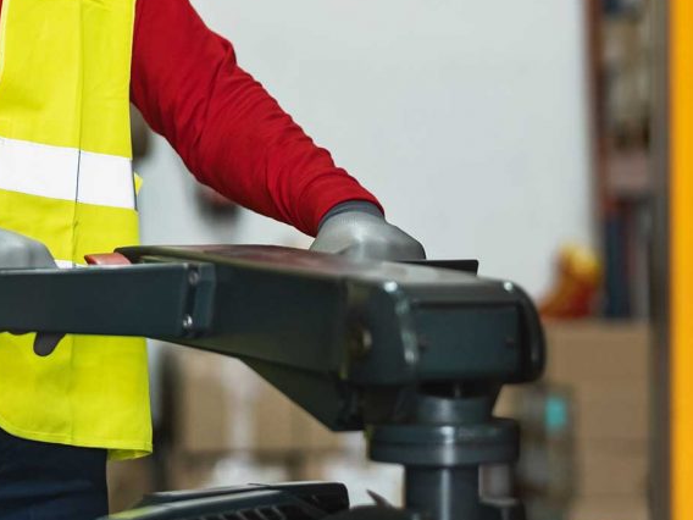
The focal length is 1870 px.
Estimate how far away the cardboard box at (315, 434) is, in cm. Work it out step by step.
Opposite edges: (289, 415), (355, 452)
Real size ≈ 30.3 cm
Apparent size = sqrt((355 - 289)^2 + (452 - 415)^2) = 76 px
Depth = focal length * real size / apparent size = 1870 * 30.3 / 76 = 745.5 cm
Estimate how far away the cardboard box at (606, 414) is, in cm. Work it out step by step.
Opposite edges: (576, 414), (649, 414)
Real size ≈ 29.0 cm
Apparent size = 649 - 576 = 73 px
Depth = focal length * real size / apparent size = 1870 * 29.0 / 73 = 742.9 cm
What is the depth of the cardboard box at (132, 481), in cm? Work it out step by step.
Opposite edges: (130, 459), (130, 509)
Real size ≈ 20.0 cm
Apparent size = 509 - 459 = 50 px
Depth = focal length * real size / apparent size = 1870 * 20.0 / 50 = 748.0 cm
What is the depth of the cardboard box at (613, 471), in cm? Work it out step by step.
Opposite edges: (579, 468), (648, 468)
Real size ≈ 27.0 cm
Apparent size = 648 - 579 = 69 px
Depth = focal length * real size / apparent size = 1870 * 27.0 / 69 = 731.7 cm
